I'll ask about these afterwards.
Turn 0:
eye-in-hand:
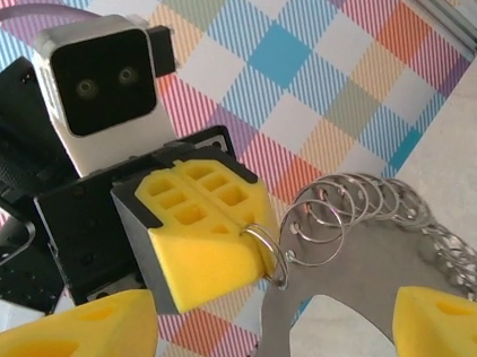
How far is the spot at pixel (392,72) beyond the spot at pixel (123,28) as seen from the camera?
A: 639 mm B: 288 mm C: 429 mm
A: 639 mm
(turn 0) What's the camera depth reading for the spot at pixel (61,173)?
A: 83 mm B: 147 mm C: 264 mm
C: 264 mm
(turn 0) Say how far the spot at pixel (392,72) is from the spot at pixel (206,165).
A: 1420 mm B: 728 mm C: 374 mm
B: 728 mm
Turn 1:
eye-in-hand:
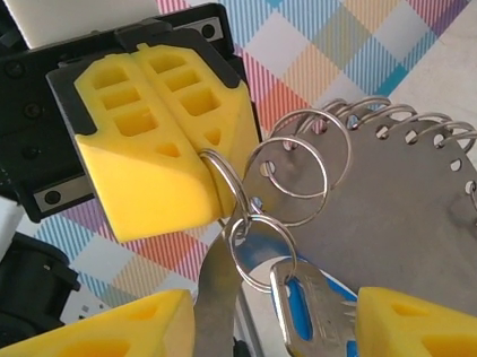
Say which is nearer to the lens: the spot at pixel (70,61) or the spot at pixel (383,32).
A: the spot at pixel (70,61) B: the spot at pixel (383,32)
A: the spot at pixel (70,61)
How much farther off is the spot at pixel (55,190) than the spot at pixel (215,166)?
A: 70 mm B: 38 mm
A: 70 mm
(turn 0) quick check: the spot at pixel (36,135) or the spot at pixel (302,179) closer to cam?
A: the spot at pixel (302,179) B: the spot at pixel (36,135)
B: the spot at pixel (36,135)
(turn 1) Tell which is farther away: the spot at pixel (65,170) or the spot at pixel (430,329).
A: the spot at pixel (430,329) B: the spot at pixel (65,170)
B: the spot at pixel (65,170)
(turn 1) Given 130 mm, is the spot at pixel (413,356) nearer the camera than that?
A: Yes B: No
A: Yes
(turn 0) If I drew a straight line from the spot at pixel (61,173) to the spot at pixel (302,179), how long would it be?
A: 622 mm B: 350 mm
A: 622 mm
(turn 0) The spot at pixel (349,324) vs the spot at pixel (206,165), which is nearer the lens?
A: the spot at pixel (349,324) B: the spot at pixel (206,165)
B: the spot at pixel (206,165)
